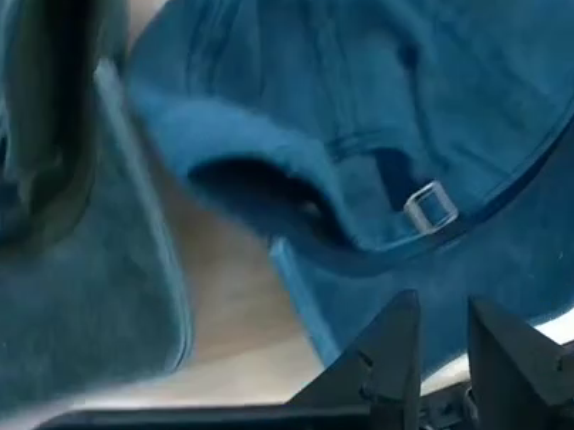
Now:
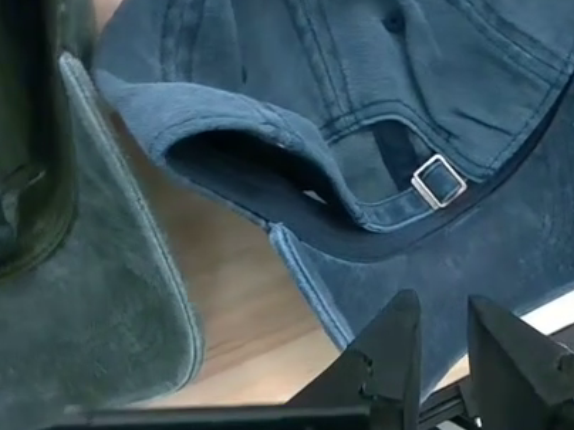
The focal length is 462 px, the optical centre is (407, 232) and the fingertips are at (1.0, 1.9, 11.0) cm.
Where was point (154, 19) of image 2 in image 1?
[185, 33]
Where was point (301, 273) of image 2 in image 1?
[295, 284]
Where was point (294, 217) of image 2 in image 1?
[294, 234]
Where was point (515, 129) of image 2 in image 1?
[508, 169]
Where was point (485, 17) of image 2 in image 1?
[491, 64]
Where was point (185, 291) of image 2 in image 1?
[184, 288]
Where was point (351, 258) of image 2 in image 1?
[341, 273]
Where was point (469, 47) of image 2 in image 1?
[473, 89]
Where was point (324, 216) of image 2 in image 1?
[321, 233]
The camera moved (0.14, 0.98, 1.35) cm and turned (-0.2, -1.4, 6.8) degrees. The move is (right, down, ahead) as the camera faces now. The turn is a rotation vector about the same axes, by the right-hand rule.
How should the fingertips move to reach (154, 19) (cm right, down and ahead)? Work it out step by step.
In image 1: (185, 33)
Lens distortion: small
With the camera's turn undone = (185, 33) rotated by (0.2, 1.4, -6.8) degrees = (177, 60)
Shift in y = 60 − 19 = 41 px
Pixels from centre = 60 − 232 = -172 px
Depth = (focal length × move down − pixels from centre × move ahead) / shift = (462 × 0.98 − (-172) × 1.35) / 41 = (452.76 − (-232.2)) / 41 = 684.96 / 41 = 16.7 cm
Right of the camera ≈ -9.3 cm
Down from the camera ≈ -7.8 cm
From the fingertips = (right, down, depth) − fingertips = (-9.3, -7.8, 16.7) − (1.0, 1.9, 11.0) = (-10.3, -9.7, 5.7) cm
Would the fingertips close on that exact spot? no
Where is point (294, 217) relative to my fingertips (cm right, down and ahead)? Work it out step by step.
In image 1: (294, 234)
Lens distortion: small
With the camera's turn undone = (294, 234) rotated by (0.2, 1.4, -6.8) degrees = (307, 245)
Shift in y = 245 − 217 = 28 px
Pixels from centre = 245 − 232 = 13 px
Depth = (focal length × move down − pixels from centre × move ahead) / shift = (462 × 0.98 − 13 × 1.35) / 28 = (452.76 − 17.55) / 28 = 435.21 / 28 = 15.5 cm
Right of the camera = (x − centre x) × depth / focal length = (294 − 407) × 15.5 / 462 = -3.8 cm
Down from the camera = (y − centre y) × depth / focal length = (217 − 232) × 15.5 / 462 = -0.5 cm
From the fingertips = (right, down, depth) − fingertips = (-3.8, -0.5, 15.5) − (1.0, 1.9, 11.0) = (-4.8, -2.4, 4.5) cm
Would the fingertips close on that exact spot? no
